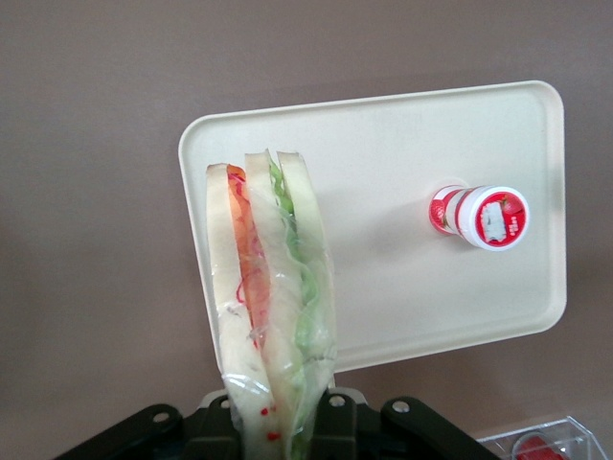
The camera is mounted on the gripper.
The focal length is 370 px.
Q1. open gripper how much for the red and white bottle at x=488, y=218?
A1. 0.049m.

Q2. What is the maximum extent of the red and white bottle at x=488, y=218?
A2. 0.087m.

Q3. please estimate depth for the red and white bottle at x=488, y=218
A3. 0.295m.

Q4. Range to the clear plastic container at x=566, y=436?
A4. 0.440m.

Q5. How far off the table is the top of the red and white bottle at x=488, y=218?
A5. 0.084m.

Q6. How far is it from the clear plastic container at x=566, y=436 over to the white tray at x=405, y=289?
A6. 0.281m.

